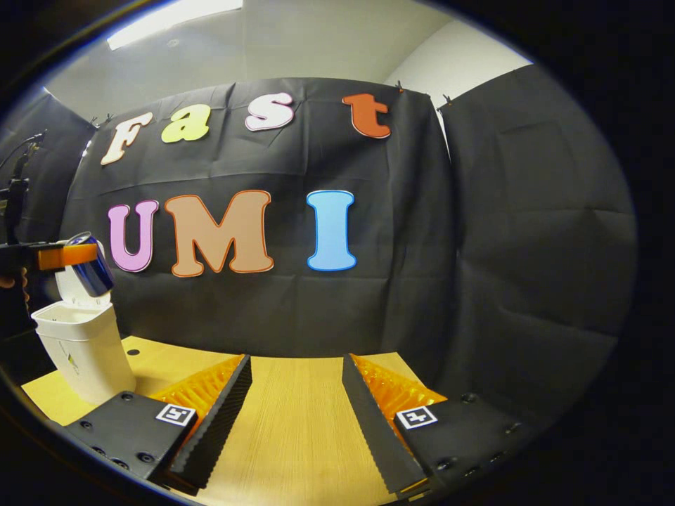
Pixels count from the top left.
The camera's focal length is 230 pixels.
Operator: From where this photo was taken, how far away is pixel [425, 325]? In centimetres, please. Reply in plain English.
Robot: The estimated depth of pixel [425, 325] from the camera is 75.6 centimetres.
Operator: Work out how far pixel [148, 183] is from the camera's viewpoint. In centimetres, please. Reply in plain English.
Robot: Looking through the camera, pixel [148, 183] is about 64.1 centimetres away.
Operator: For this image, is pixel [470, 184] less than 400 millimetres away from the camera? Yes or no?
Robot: no
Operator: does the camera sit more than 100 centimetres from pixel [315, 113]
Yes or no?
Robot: no
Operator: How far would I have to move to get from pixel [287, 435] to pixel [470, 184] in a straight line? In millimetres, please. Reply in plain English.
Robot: Taking depth into account, pixel [287, 435] and pixel [470, 184] are 997 millimetres apart.
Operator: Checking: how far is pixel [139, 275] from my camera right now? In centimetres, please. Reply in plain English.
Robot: From where the picture was taken, pixel [139, 275] is about 62.7 centimetres away.
